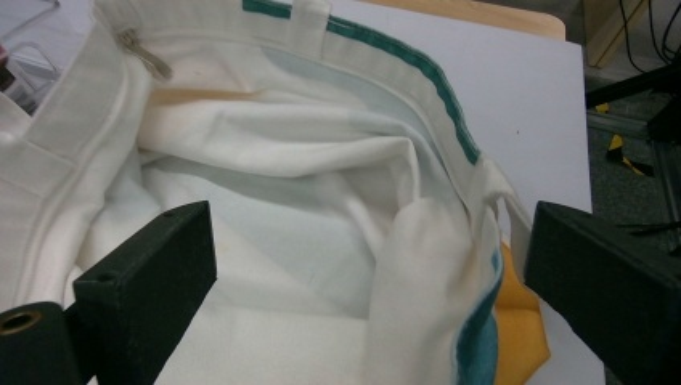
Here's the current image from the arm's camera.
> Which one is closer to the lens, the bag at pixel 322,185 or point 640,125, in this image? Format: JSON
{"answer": "bag at pixel 322,185"}
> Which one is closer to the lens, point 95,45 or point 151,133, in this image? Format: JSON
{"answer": "point 95,45"}
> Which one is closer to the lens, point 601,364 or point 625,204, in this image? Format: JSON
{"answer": "point 601,364"}
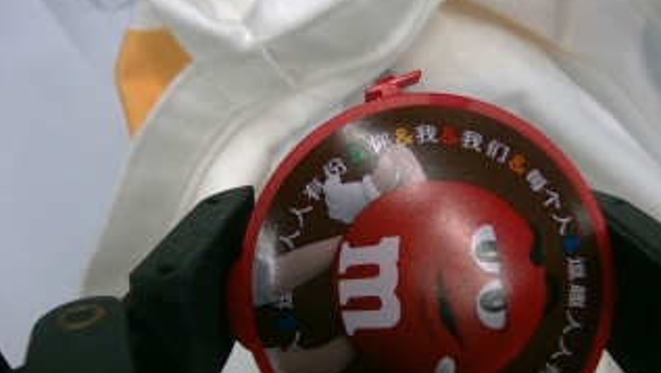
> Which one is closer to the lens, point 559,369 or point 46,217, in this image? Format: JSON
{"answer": "point 559,369"}
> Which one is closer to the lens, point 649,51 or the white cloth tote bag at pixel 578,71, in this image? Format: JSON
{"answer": "point 649,51"}
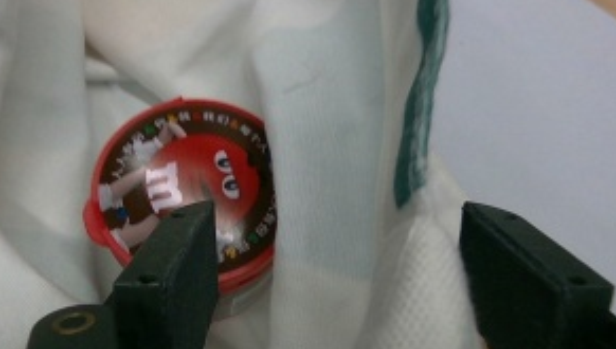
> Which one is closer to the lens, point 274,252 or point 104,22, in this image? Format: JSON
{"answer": "point 274,252"}
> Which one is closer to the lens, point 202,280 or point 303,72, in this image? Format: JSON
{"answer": "point 202,280"}
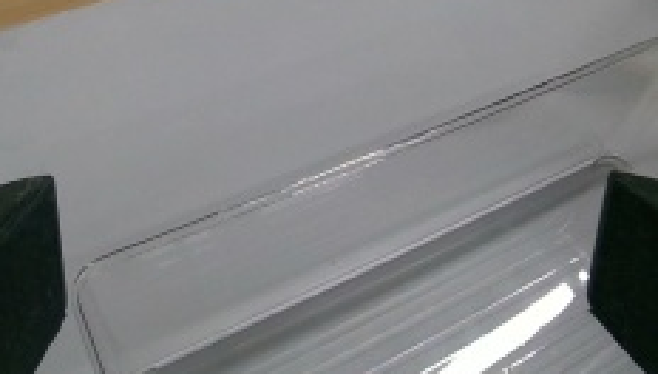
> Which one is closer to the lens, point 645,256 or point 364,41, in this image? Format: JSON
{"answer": "point 645,256"}
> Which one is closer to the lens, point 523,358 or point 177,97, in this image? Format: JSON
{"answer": "point 523,358"}
